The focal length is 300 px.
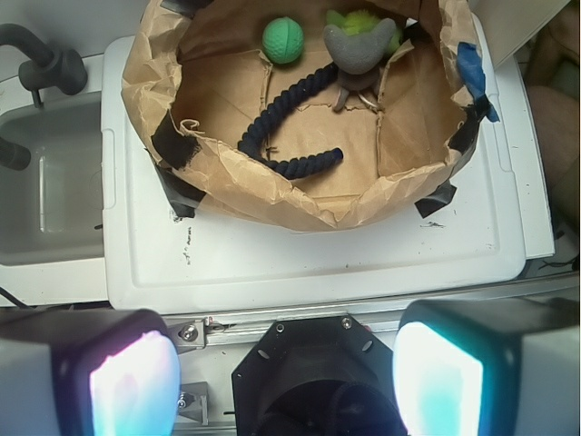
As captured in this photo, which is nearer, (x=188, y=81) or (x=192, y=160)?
(x=192, y=160)

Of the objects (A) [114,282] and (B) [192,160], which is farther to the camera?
(A) [114,282]

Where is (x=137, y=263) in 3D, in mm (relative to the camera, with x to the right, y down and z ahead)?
(-133, 40, 284)

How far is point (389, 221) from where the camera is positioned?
27.9 centimetres

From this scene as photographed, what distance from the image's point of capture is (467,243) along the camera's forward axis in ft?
0.90

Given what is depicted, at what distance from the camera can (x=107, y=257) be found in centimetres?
28.7

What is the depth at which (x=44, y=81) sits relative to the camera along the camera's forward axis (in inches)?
11.92

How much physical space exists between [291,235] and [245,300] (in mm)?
73

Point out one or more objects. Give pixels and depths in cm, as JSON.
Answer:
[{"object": "white board", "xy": [319, 258], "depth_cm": 27.8}, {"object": "grey sink", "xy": [46, 190], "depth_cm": 34.5}]

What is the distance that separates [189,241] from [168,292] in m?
0.05

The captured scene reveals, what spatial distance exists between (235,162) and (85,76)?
279 millimetres

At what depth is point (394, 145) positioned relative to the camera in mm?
281

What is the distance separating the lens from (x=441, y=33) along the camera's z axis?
7.59 inches

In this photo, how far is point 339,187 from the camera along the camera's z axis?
28.0 centimetres

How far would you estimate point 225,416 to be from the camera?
26.7 centimetres

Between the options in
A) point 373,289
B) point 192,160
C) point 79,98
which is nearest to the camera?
point 192,160

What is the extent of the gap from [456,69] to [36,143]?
0.45 meters

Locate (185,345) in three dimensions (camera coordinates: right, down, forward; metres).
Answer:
(-0.083, 0.114, 0.272)
